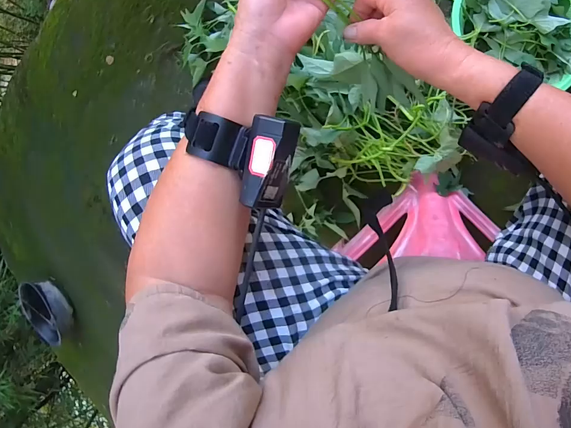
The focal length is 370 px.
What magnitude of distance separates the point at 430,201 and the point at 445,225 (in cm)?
7.2

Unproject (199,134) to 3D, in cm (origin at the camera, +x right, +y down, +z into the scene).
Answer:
(-6.8, -6.0, 28.0)

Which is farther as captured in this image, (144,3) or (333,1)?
(144,3)

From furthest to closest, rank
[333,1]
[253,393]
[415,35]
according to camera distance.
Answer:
[333,1], [415,35], [253,393]

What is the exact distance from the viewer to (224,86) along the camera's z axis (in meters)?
0.280

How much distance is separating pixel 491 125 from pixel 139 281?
31.3 cm

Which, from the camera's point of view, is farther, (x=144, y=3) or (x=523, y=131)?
(x=144, y=3)

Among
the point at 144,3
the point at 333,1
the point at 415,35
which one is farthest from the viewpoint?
the point at 144,3

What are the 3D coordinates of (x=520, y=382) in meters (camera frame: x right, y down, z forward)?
(0.123, 0.099, 0.159)

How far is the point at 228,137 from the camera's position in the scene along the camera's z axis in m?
0.282

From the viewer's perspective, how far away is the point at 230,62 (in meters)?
0.279

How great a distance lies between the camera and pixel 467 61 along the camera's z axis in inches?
9.50

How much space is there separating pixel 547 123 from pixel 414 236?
0.341m

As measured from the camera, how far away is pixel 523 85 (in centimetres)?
22.5

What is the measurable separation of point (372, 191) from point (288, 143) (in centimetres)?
55.5

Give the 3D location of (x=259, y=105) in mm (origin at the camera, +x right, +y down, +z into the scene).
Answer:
(-22, -86, 288)

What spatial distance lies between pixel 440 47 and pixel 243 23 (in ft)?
0.529

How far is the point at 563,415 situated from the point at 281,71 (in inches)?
12.53

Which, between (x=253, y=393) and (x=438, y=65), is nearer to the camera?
(x=253, y=393)

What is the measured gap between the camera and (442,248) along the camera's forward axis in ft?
1.560

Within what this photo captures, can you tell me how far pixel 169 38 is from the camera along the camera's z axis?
2.690 ft

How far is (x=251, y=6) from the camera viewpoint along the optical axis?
26.9 centimetres

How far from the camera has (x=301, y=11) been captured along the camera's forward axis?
292mm
